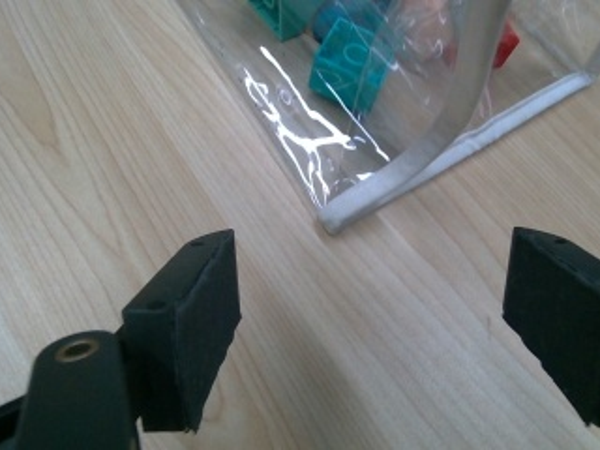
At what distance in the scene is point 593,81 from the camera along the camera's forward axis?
9.12 inches

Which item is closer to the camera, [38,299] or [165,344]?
[165,344]

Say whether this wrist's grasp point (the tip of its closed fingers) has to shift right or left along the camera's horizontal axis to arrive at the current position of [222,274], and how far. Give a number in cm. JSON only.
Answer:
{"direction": "left", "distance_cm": 3.5}

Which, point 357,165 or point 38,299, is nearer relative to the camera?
point 38,299

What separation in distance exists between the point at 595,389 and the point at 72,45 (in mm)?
221

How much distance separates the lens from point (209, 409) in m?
0.136

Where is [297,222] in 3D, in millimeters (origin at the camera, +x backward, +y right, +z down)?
(-168, -1, -1)

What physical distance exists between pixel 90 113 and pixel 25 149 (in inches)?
1.08

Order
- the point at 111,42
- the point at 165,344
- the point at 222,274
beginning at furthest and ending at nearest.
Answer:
the point at 111,42
the point at 222,274
the point at 165,344

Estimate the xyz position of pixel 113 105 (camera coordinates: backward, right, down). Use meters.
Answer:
(-0.178, -0.078, -0.050)

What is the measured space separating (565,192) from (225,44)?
7.26 inches

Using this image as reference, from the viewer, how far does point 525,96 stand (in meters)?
0.219

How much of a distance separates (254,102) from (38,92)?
0.087m

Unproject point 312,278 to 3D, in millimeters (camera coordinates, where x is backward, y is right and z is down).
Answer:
(-158, 5, 21)

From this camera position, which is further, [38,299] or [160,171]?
[160,171]

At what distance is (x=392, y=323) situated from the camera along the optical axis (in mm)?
155

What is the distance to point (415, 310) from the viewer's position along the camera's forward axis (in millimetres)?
158

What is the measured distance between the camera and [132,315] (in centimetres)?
6.6

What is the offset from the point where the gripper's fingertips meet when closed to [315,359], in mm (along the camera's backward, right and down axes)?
(-35, -13, 41)

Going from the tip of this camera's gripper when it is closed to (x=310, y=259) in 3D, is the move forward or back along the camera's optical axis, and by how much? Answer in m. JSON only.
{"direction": "forward", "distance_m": 0.050}

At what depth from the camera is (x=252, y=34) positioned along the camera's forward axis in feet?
0.678

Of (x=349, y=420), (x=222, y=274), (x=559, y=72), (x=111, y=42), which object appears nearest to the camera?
(x=222, y=274)

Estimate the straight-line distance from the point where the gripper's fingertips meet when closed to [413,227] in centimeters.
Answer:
7.0

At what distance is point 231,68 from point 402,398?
0.161 meters

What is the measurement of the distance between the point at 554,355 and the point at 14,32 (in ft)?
0.758

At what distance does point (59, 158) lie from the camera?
0.165 meters

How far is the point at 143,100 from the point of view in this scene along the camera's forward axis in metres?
0.182
